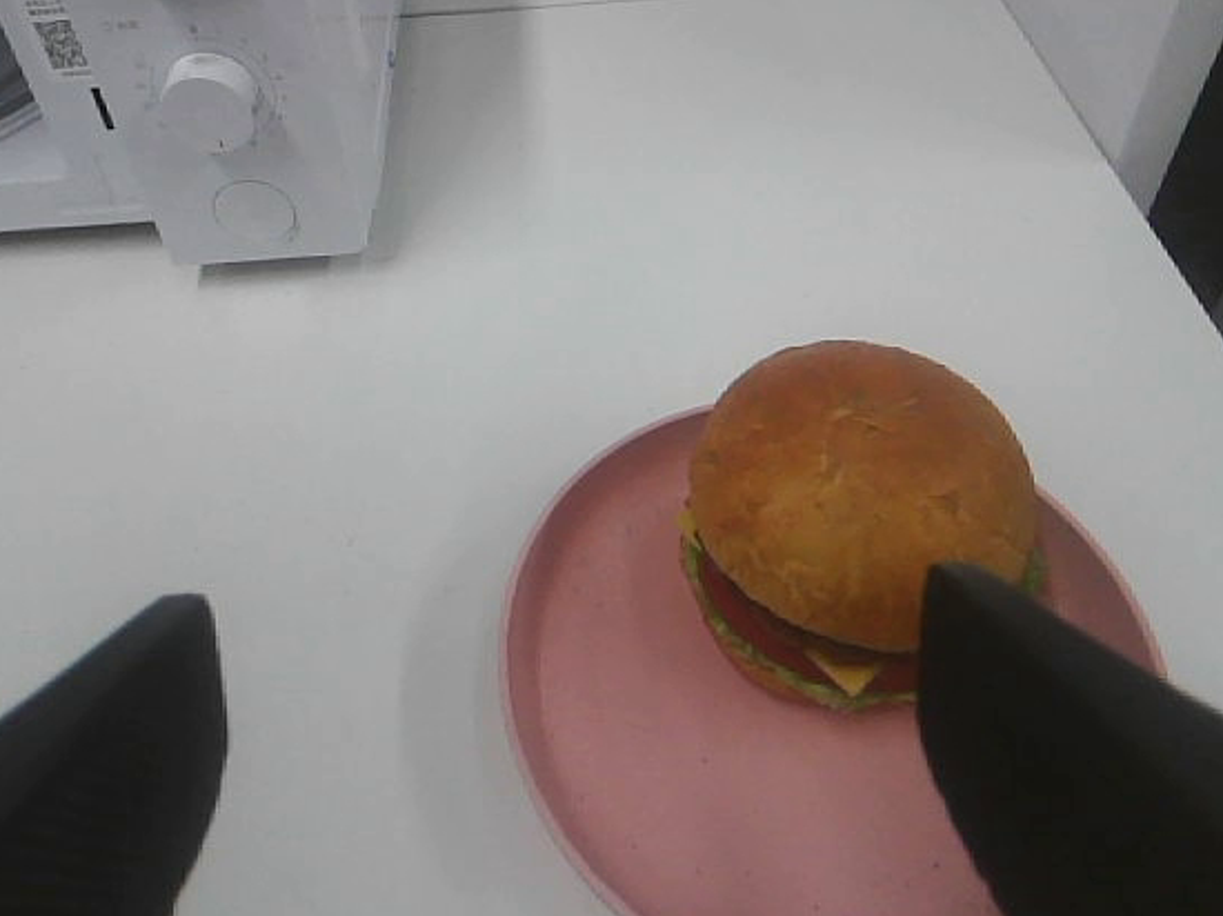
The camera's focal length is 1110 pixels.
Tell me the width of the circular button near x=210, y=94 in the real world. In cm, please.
The width of the circular button near x=210, y=94 is 4 cm.
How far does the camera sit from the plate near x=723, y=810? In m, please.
Along the camera's viewing axis, the plate near x=723, y=810 is 0.34 m out.
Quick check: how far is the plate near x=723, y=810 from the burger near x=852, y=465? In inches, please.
The distance from the plate near x=723, y=810 to the burger near x=852, y=465 is 5 in.
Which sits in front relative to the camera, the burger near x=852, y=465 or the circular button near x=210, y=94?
Of the burger near x=852, y=465 and the circular button near x=210, y=94, the one in front from the camera's view is the burger.
